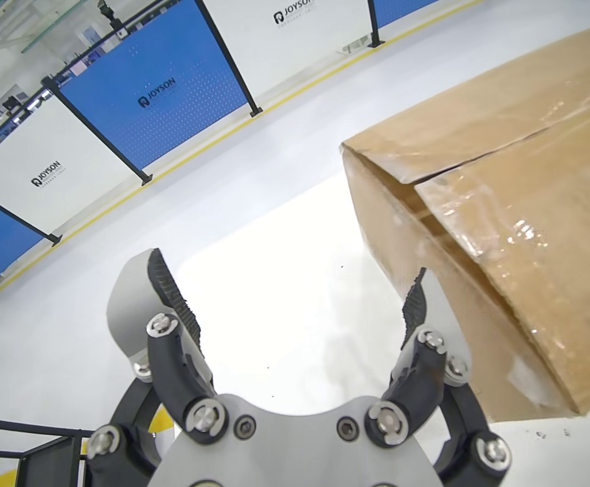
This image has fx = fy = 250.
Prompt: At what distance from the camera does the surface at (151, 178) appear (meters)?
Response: 2.773 meters

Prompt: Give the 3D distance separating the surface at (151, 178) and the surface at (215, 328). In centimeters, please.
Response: 298.5 centimeters

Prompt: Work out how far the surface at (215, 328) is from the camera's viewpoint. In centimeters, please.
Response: 35.4 centimeters

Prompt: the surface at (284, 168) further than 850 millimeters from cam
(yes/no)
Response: yes

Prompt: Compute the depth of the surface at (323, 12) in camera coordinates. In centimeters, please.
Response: 227.8 centimeters

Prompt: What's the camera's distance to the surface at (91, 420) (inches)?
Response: 47.0 inches

